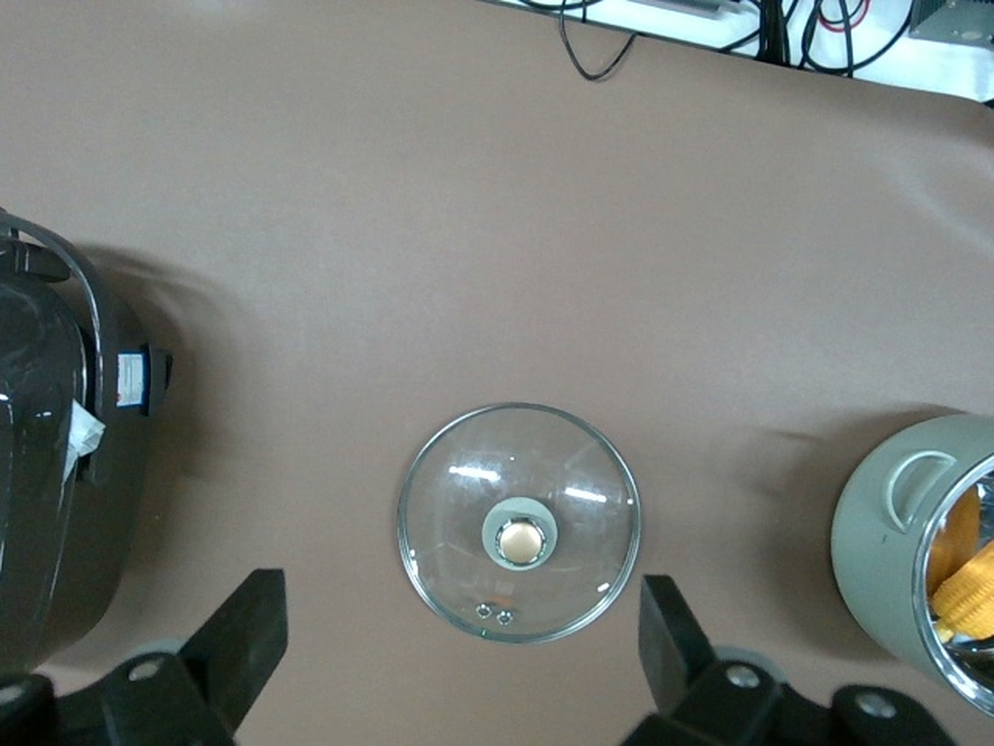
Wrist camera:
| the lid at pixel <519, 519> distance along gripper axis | 37.2cm. |
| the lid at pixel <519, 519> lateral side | Right. |
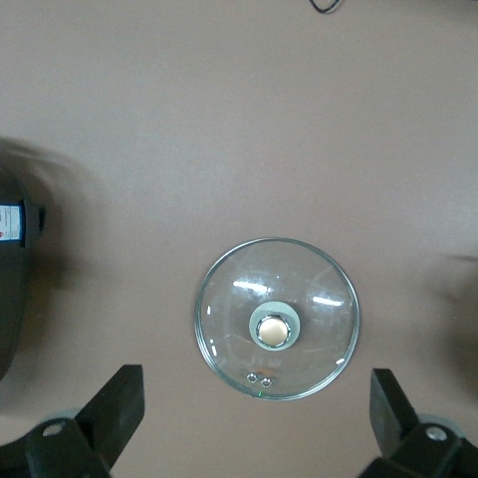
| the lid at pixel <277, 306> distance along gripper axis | 36.6cm. |
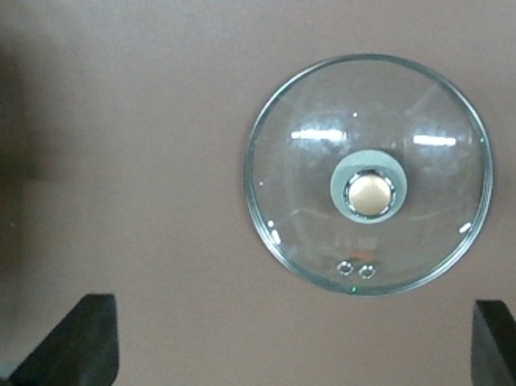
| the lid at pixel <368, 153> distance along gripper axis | 40.3cm. |
